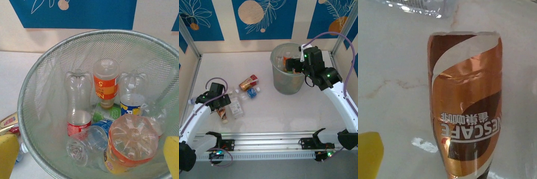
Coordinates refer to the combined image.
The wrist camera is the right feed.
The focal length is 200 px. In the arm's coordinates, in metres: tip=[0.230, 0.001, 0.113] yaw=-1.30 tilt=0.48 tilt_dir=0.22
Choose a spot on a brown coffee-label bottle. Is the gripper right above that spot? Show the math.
Brown coffee-label bottle: pixel (465, 113)
Going straight down, the gripper lands at: (478, 120)
Error right in the image ~ -0.008 m
Error up in the image ~ 0.005 m
Image right, in the arm's axes = (cos(yaw), sin(yaw)) = (cos(-1.30), sin(-1.30)) = (0.267, -0.964)
Image up, in the arm's axes = (-sin(yaw), cos(yaw)) = (0.964, 0.267)
Move = error right * image right + error up * image up = -0.008 * (0.267, -0.964) + 0.005 * (0.964, 0.267) = (0.003, 0.009) m
Goal = tip + move = (0.230, 0.001) + (0.003, 0.009) = (0.233, 0.010) m
Distance to move = sqrt(0.003**2 + 0.009**2) = 0.009 m
Lined up (within 0.02 m)? 0.009 < 0.02, so yes
